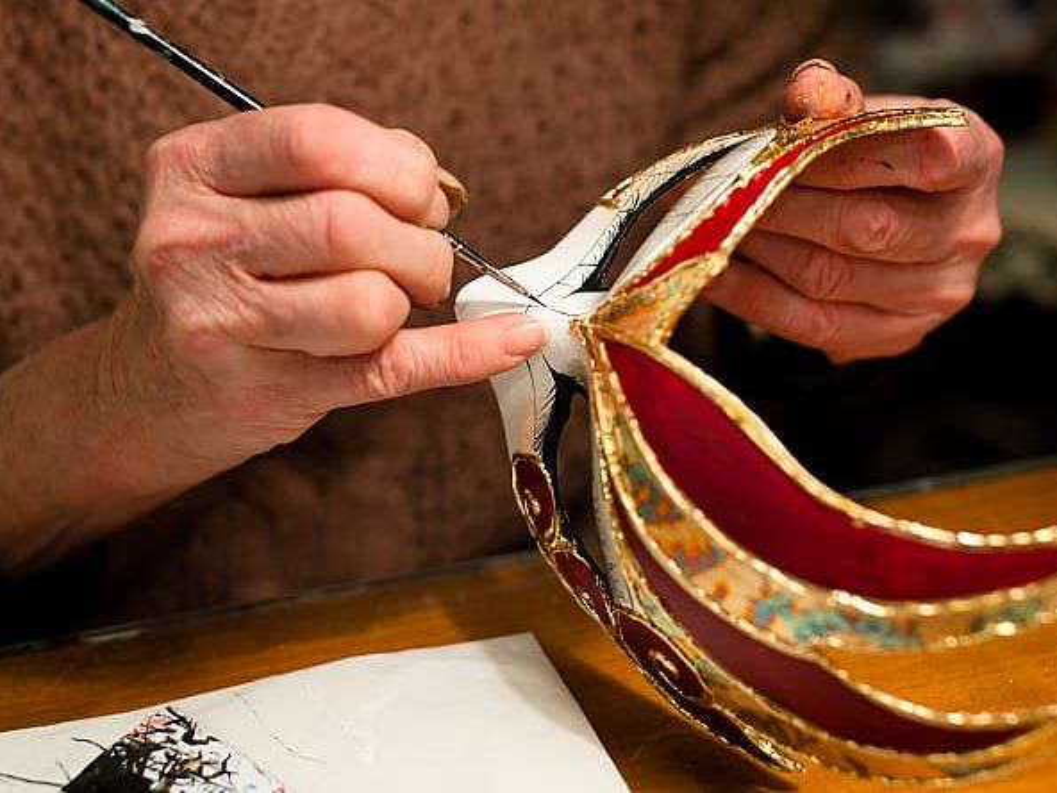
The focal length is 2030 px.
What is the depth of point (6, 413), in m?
0.745
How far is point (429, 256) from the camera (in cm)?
60.5
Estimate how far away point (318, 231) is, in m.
0.581
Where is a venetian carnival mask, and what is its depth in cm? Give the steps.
Position in the image: (757, 517)
Edges: (549, 254), (1009, 758)
Size in the image = sqrt((1009 - 549)**2 + (758 - 254)**2) = 682 px
Physical size ~ 19.5 cm
Distance = focal length * physical size / size in the image = 2030 * 19.5 / 682 = 58.0 cm
